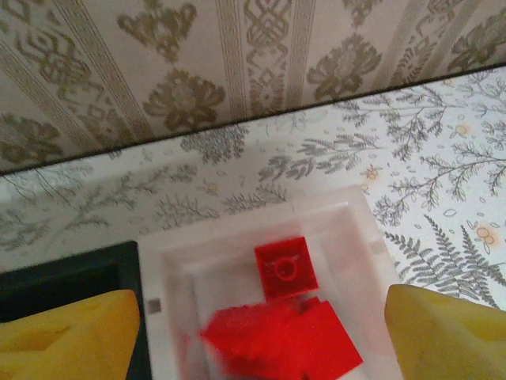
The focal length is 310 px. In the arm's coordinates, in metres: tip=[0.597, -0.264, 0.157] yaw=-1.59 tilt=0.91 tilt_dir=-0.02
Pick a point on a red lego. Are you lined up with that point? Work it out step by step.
Red lego: pixel (283, 261)
Going straight down, the gripper lands at: (260, 320)
Error right in the picture ≈ 0.013 m
Error up in the picture ≈ 0.032 m
Picture right, in the arm's axes = (cos(yaw), sin(yaw)) = (cos(-1.59), sin(-1.59)) = (-0.019, -1.000)
Picture up, in the arm's axes = (-sin(yaw), cos(yaw)) = (1.000, -0.019)
Move = error right * picture right + error up * picture up = 0.013 * (-0.019, -1.000) + 0.032 * (1.000, -0.019) = (0.032, -0.014) m
Goal = tip + move = (0.597, -0.264) + (0.032, -0.014) = (0.629, -0.278) m
Distance to move = sqrt(0.032^2 + (-0.014)^2) = 0.035 m
Lined up (within 0.02 m)? 0.035 >= 0.02, so no
